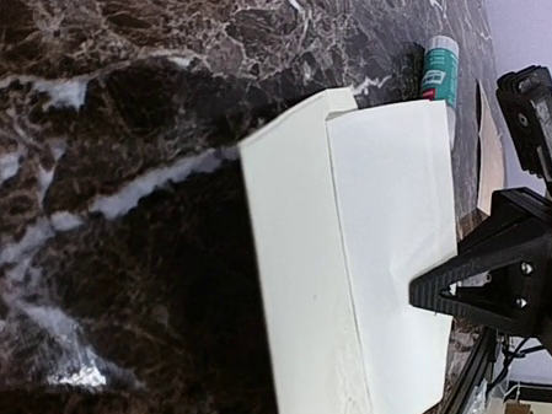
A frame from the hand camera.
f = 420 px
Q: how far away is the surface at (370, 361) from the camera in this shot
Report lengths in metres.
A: Approx. 0.172 m.
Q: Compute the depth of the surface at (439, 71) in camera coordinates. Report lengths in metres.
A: Approx. 0.239 m.
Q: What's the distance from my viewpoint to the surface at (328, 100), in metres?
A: Approx. 0.149 m.
